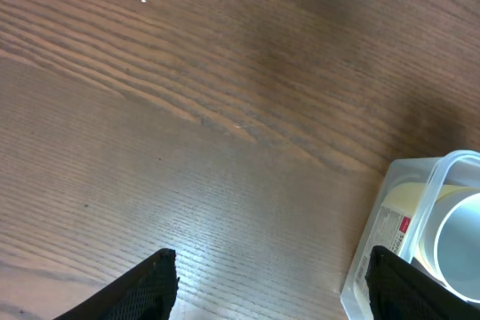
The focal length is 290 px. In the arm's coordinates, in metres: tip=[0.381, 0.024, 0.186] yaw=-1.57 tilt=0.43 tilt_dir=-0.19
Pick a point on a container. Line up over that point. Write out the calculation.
Container: pixel (468, 169)
Going straight down, the gripper lands at: (247, 188)
Offset right in the image ≈ 0.162 m
Offset up in the image ≈ 0.025 m
Image right, in the arm's axes = (cos(yaw), sin(yaw)) = (cos(-1.57), sin(-1.57)) = (0.001, -1.000)
Image up, in the arm's axes = (-sin(yaw), cos(yaw)) = (1.000, 0.001)
Move = offset right × image right + offset up × image up = 0.162 × (0.001, -1.000) + 0.025 × (1.000, 0.001) = (0.025, -0.162) m
New position = tip + move = (0.381, 0.024) + (0.025, -0.162) = (0.406, -0.138) m
Distance to move = √(0.025² + (-0.162)²) = 0.164 m
Lined up before moving (within 0.02 m)? 0.164 ≥ 0.02, so no
